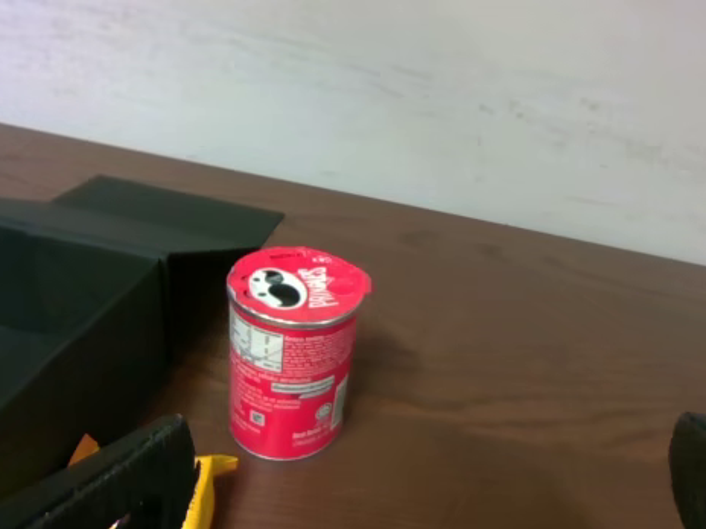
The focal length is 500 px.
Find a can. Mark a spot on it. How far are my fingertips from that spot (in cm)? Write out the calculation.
Where the fingertips would meet: at (423, 452), depth ≈ 9.5 cm
Can: at (292, 353), depth ≈ 23.8 cm
Forward = object depth - fingertip depth = 23.8 - 9.5 = 14.3 cm
Right of the fingertips ≈ -6.3 cm
Down from the fingertips ≈ 0.5 cm
Total distance = √(forward² + right² + down²) = √(14.3² + (-6.3)² + 0.5²) = 15.6 cm
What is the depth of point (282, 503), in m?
0.254
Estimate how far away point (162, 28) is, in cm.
54.9
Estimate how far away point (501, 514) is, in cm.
27.5
